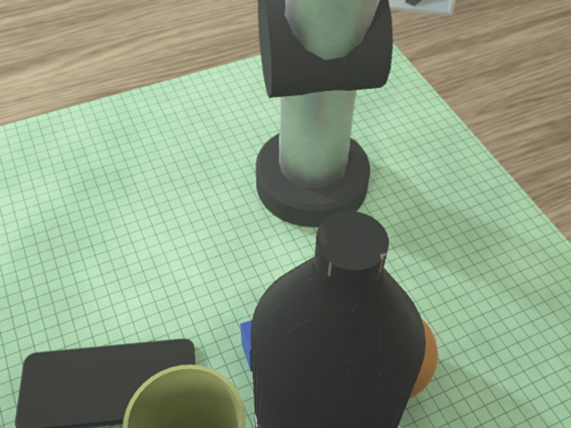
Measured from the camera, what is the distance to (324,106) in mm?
570

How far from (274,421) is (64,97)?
1691 mm

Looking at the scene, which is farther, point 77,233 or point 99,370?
point 77,233

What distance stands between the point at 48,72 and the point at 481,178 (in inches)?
61.22

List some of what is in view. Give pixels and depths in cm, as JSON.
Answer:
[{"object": "phone", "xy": [92, 382], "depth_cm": 55.4}]

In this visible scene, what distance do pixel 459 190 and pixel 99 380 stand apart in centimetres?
40.3

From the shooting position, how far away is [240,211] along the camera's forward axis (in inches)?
26.76

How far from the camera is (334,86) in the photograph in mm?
546

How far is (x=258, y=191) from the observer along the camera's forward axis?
68.1 cm

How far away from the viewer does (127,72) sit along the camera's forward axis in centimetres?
193.4

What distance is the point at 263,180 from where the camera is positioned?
661 millimetres

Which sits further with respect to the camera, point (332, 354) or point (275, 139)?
point (275, 139)

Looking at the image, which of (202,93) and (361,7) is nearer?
(361,7)

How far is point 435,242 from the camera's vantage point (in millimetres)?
659

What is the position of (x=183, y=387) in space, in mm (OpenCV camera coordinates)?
(-73, 124, 476)

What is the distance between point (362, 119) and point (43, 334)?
1.351 ft

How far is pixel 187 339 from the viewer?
0.581 meters

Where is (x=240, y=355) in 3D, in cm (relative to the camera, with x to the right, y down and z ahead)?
(-3.9, 12.3, 58.0)
